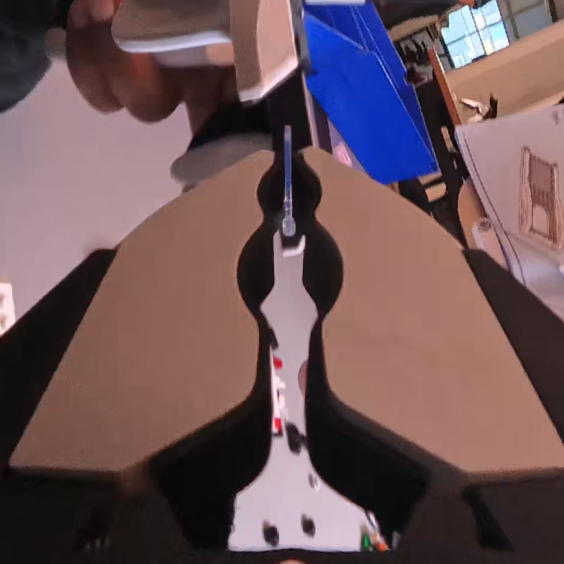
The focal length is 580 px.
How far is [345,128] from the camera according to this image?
80.8 cm

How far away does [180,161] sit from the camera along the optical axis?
0.22 metres

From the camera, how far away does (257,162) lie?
0.381ft

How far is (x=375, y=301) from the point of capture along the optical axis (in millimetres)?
87

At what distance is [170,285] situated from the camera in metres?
0.09

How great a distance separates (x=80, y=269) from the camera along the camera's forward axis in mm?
93

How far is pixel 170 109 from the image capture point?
0.763 ft
